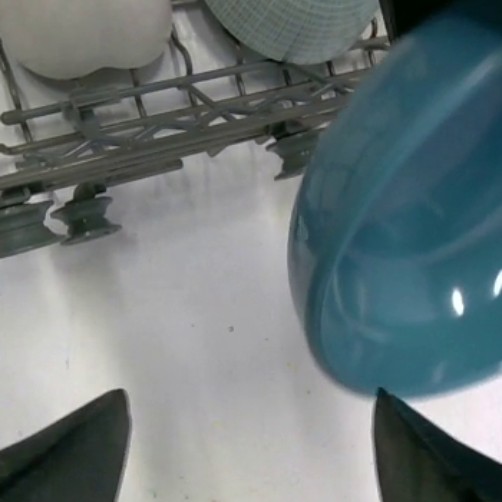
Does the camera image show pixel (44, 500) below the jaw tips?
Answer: yes
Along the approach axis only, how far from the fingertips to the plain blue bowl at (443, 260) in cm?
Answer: 5.1 cm
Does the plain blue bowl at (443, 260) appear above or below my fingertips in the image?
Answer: above
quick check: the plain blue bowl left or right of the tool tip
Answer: right
